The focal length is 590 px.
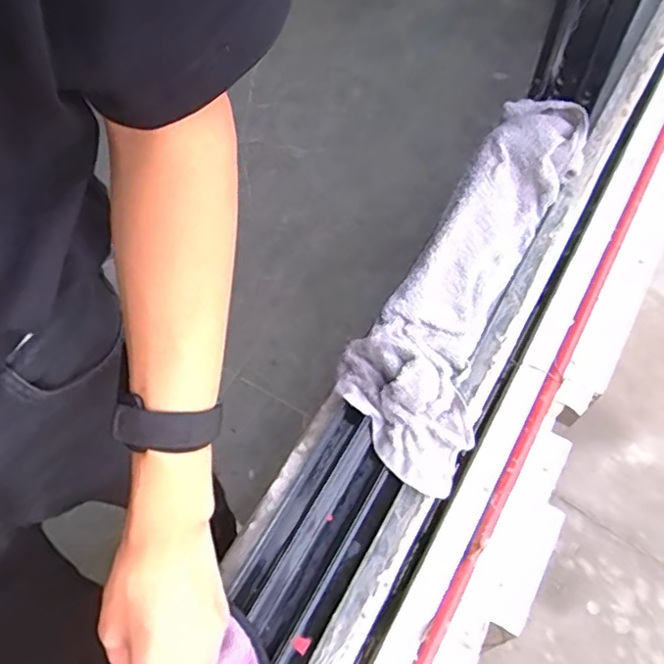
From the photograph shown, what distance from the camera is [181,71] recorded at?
0.257m

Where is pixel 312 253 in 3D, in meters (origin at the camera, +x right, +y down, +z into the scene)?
(-0.053, -0.219, 1.631)

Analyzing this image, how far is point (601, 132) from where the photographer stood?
734mm

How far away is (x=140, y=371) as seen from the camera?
1.108 ft

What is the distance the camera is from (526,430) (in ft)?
1.825

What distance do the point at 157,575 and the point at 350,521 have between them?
0.182 metres

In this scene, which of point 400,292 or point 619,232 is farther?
point 619,232

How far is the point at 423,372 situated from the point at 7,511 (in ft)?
1.102

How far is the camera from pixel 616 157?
2.381 feet

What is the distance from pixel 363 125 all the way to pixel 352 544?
149.6 cm

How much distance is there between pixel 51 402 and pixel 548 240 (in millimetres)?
525

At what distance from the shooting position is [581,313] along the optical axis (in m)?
0.639

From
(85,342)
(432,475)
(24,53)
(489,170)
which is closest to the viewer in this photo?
(24,53)

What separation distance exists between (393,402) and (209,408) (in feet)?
0.610

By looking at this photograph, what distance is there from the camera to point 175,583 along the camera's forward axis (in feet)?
1.200

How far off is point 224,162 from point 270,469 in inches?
43.06

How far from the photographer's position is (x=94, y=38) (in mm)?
228

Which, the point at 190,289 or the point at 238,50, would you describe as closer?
the point at 238,50

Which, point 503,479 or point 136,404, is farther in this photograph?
point 503,479

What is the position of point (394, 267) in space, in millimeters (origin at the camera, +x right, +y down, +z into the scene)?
(159, -164, 1500)

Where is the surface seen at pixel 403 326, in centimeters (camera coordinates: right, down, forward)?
(6.4, -0.5, 53.2)

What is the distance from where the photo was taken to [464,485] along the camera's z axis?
20.64 inches

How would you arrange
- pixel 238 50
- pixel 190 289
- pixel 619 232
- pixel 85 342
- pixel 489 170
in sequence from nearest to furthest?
pixel 238 50, pixel 190 289, pixel 85 342, pixel 489 170, pixel 619 232
